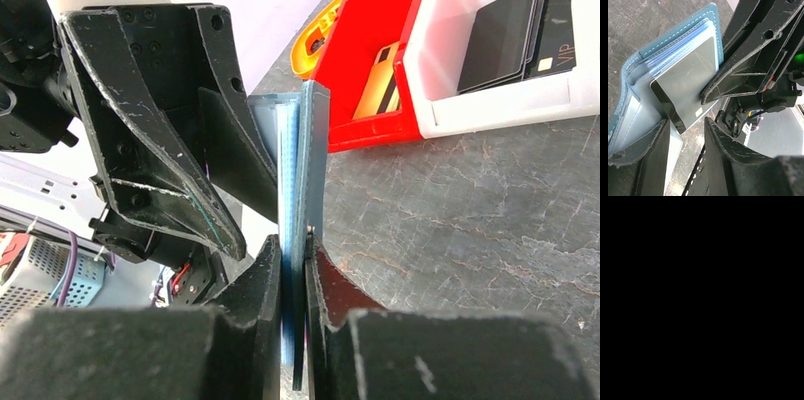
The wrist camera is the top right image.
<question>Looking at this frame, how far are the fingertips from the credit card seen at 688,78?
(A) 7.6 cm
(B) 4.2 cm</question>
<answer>B</answer>
